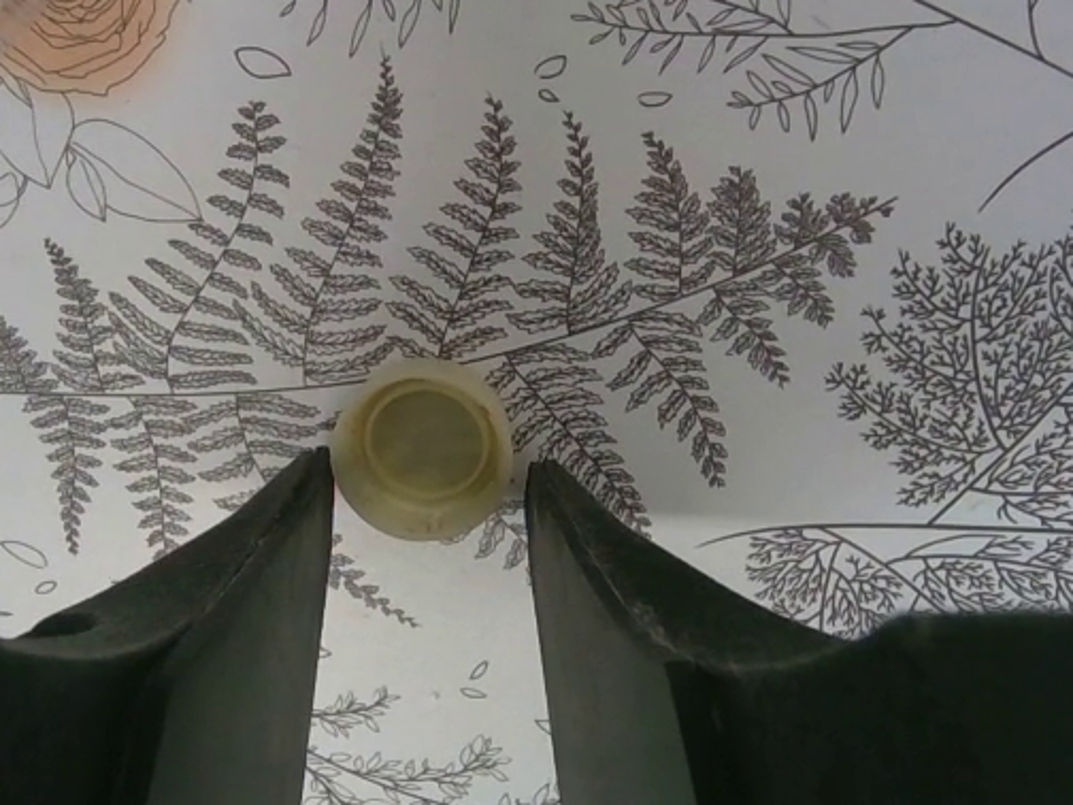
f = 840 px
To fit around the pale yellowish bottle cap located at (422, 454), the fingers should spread 3.2 cm.
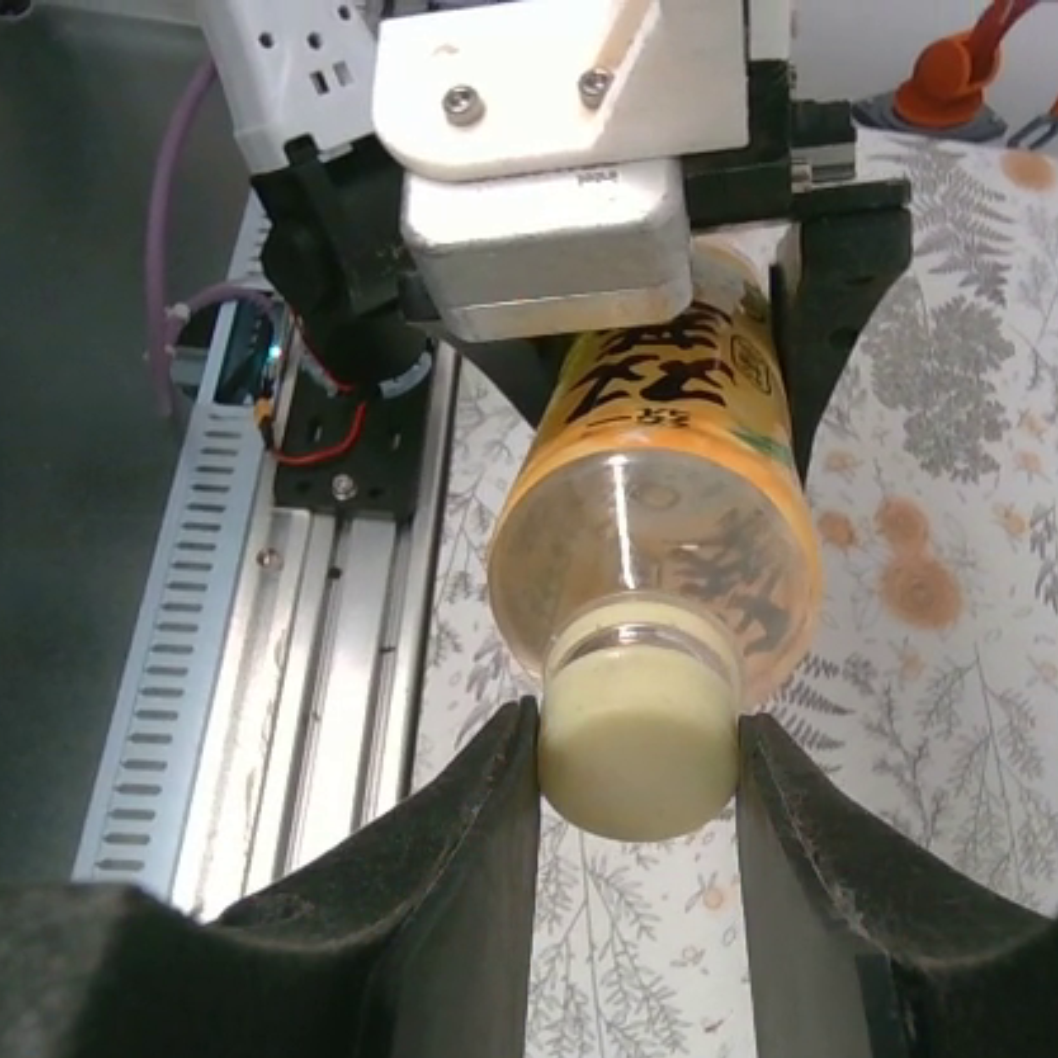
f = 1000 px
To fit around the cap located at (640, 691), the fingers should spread 2.7 cm.
